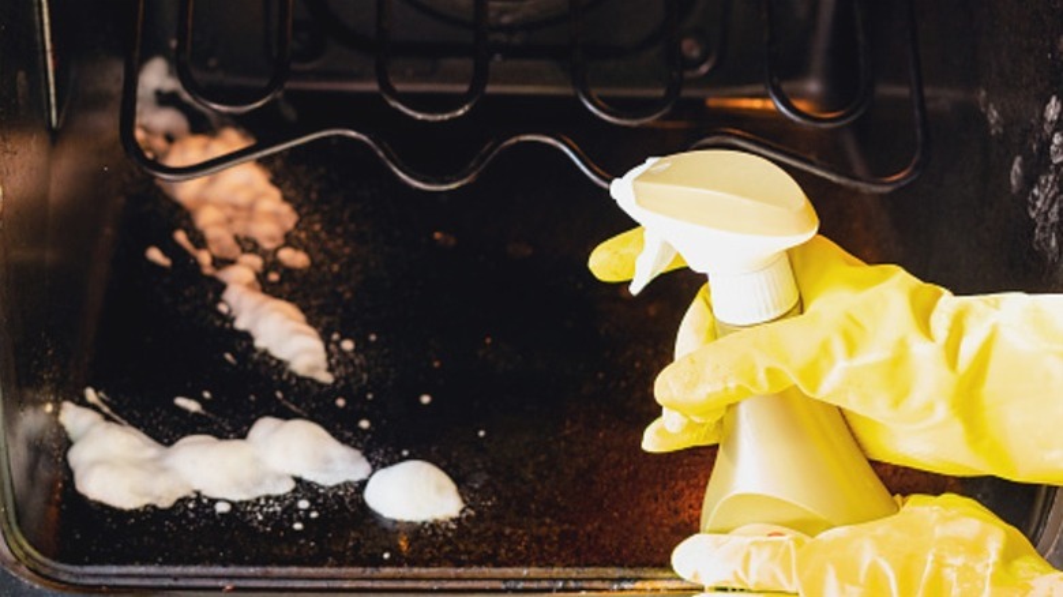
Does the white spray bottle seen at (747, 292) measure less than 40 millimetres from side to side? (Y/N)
N

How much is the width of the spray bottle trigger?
about 16 millimetres

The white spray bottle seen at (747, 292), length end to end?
about 206 millimetres

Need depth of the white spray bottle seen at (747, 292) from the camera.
about 1102 millimetres

